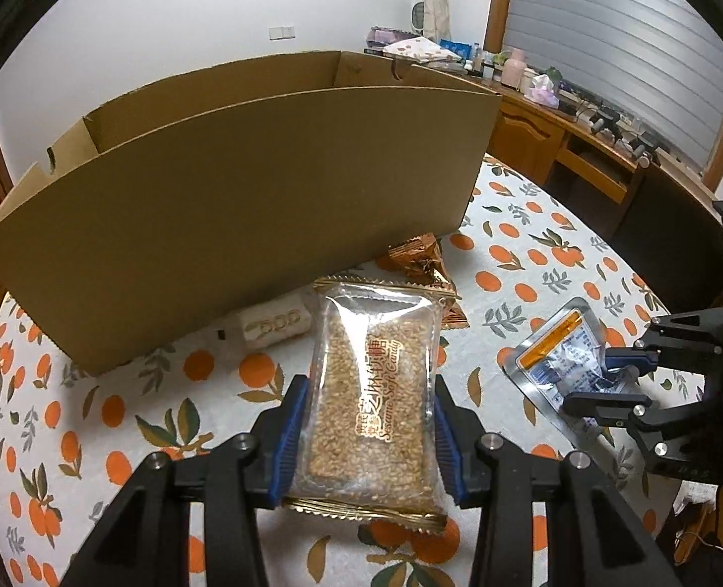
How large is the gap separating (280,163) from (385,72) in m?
0.198

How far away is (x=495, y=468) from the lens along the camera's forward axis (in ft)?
0.210

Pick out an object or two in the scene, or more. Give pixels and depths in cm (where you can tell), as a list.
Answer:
- clear sesame candy packet (372, 397)
- pale wrapped snack (273, 324): 15.9 cm
- desk (521, 252): 23.7 cm
- cardboard box (254, 188): 12.3 cm

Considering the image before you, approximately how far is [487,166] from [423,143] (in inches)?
9.62

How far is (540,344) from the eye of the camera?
165 millimetres

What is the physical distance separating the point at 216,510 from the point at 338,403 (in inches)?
2.28

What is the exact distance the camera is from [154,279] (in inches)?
4.87

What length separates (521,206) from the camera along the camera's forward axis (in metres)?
0.291

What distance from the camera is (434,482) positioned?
0.277 feet

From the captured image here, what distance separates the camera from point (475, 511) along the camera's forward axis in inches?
4.36

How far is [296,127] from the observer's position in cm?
11.1

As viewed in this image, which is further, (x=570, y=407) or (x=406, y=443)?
(x=570, y=407)

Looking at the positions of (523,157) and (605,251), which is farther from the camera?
(523,157)

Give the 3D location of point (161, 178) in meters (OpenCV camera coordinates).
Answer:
(-0.077, -0.045, 0.094)

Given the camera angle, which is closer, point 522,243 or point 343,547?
point 343,547

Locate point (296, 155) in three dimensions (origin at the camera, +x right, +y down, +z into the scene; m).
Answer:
(-0.028, -0.060, 0.122)

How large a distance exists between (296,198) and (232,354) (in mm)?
92

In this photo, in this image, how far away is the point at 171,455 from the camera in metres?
0.117
